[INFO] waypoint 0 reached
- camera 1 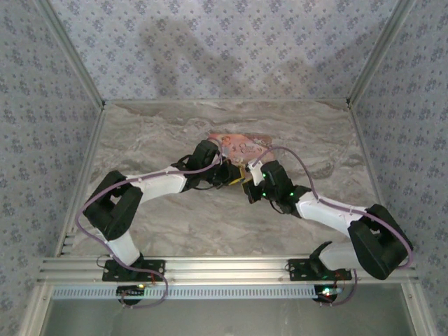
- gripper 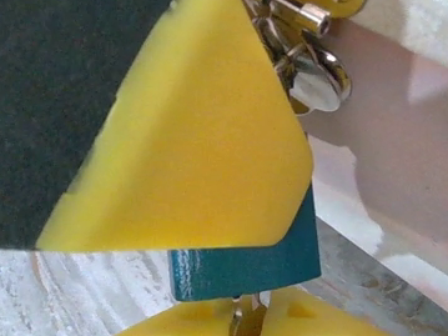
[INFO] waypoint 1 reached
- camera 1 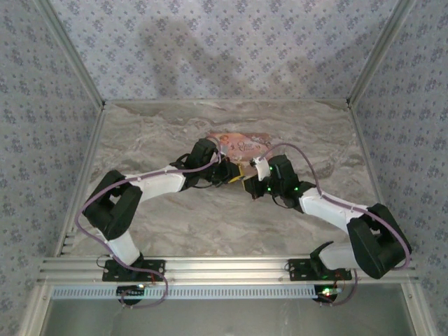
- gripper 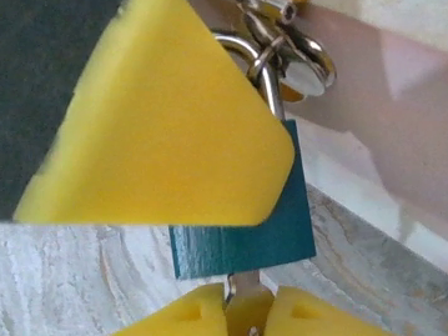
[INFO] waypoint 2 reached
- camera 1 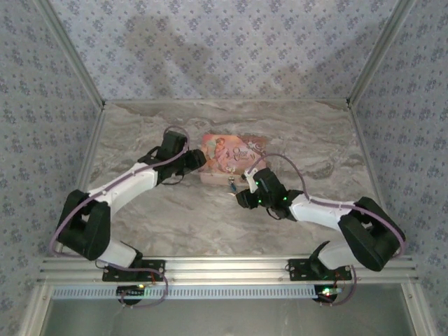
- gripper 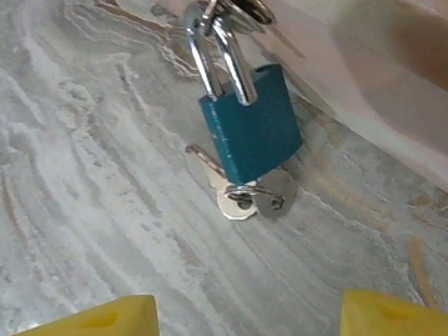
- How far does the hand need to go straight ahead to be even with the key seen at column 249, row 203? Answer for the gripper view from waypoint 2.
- 5.0 cm
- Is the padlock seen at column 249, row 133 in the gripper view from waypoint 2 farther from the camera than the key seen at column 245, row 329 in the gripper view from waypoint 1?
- Yes
